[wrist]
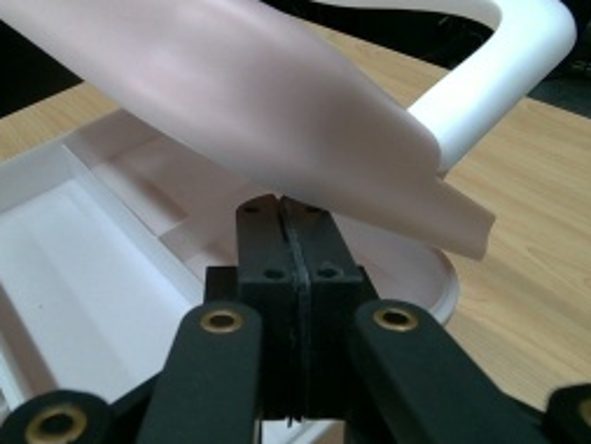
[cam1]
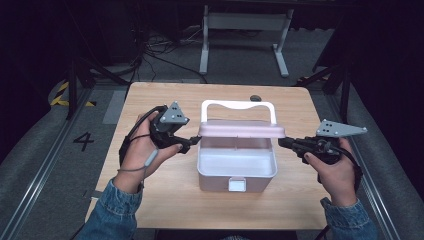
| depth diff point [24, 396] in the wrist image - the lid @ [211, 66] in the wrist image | 8.6 centimeters |
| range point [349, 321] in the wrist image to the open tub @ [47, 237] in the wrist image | 22.1 centimeters |
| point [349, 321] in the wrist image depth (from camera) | 8.0 centimeters |
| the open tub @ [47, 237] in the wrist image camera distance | 25.3 centimeters |
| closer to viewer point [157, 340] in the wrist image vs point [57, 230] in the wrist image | Point [157, 340] in the wrist image |
